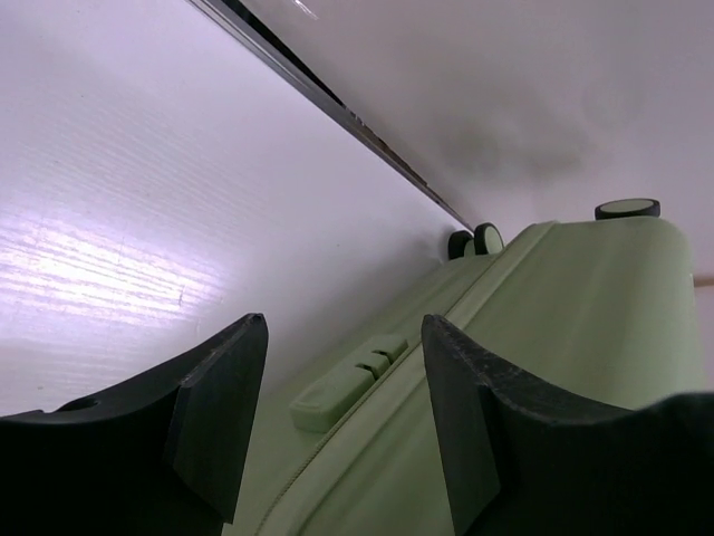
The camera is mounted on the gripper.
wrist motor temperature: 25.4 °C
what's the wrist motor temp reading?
The wrist motor is at 25.4 °C.

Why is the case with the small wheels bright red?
It isn't red, it's pale green.

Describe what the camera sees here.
Two black gripper fingers are in front of a pale green hard-shell case with small wheels, lying on a glossy light floor near a metal strip.

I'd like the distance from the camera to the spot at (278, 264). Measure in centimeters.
32 centimetres

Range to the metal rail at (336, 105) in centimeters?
38 centimetres

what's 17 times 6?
102

